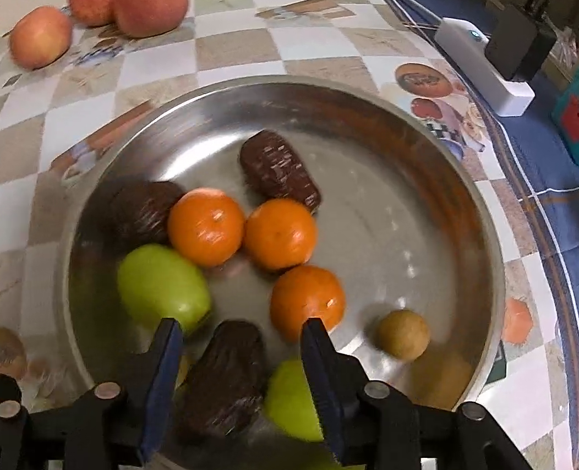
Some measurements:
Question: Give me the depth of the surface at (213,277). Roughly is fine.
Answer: 178 mm.

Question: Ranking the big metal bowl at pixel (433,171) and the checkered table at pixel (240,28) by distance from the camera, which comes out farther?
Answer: The checkered table.

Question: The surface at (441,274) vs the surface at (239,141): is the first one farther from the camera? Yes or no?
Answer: No.

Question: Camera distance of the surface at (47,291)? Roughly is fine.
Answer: 167 mm.

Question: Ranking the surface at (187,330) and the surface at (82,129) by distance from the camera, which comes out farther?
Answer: The surface at (82,129).

